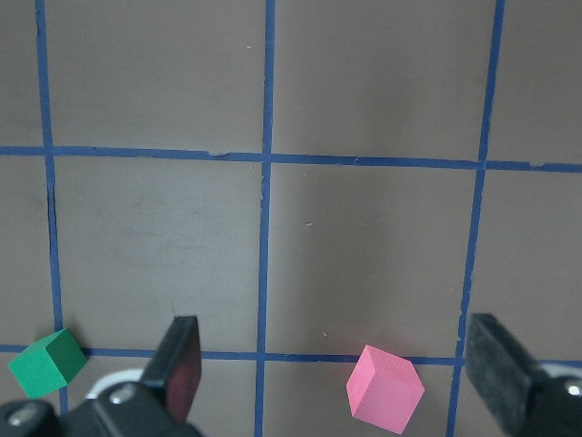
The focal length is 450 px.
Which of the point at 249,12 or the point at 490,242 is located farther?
the point at 490,242

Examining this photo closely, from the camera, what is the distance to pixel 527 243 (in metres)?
0.51

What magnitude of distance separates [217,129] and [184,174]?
61mm

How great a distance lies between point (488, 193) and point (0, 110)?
1.777ft

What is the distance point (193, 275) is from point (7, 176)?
0.23m

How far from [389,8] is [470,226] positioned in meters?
0.26

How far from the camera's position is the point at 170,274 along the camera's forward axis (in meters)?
0.52

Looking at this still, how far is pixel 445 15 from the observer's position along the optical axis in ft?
1.51

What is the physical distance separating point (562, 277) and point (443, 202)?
0.17 meters

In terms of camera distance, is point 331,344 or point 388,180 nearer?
point 388,180

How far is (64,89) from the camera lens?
0.48 metres

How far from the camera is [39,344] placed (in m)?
0.51

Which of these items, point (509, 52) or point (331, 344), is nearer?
point (509, 52)

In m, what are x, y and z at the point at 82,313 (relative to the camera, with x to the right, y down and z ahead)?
(-0.244, 0.111, 0.529)

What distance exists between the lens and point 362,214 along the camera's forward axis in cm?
50.4

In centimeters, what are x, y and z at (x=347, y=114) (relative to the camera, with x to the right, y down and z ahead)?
(6.2, -11.3, 48.2)

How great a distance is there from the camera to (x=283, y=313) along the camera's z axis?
527 millimetres

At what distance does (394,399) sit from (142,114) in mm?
411

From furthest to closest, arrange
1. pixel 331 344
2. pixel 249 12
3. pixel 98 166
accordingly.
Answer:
pixel 331 344 > pixel 98 166 > pixel 249 12

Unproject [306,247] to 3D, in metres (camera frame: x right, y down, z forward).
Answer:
(0.018, 0.033, 0.511)

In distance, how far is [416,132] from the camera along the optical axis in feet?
1.59

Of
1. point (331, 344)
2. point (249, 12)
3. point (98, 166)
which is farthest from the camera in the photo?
point (331, 344)

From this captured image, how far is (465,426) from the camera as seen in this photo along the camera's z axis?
0.56 m
